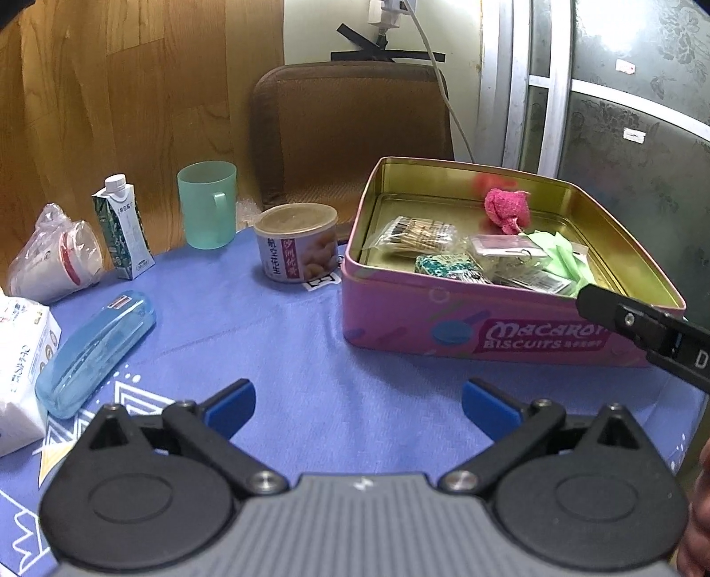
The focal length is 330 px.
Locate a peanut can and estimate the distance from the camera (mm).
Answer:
(296, 242), 298 mm

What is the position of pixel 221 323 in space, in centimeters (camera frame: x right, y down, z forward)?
(-12.5, 1.6, 27.3)

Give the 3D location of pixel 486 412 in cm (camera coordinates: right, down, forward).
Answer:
(4.7, 4.1, 11.5)

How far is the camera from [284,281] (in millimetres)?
321

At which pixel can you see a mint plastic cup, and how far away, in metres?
(207,204), 0.359 metres

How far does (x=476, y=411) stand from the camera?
123 mm

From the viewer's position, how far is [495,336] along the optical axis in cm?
22.1

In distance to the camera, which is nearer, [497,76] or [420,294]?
[420,294]

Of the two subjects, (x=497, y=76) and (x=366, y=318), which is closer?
(x=366, y=318)

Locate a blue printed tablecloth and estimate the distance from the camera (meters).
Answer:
(275,337), 0.258 meters

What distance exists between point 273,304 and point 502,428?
0.235 metres

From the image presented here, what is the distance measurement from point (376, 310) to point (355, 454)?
0.096 m

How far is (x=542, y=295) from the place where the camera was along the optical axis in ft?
0.626

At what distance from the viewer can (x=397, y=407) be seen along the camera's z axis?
0.206 metres

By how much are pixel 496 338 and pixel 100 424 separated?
23.0 centimetres

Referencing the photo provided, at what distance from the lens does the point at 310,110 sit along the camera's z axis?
433mm

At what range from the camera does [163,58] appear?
0.302 metres

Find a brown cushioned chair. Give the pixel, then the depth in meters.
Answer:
(351, 133), 0.480 meters

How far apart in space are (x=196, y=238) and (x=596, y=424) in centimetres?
44.7

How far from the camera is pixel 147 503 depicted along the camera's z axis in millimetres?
44

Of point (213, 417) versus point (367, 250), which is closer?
point (213, 417)
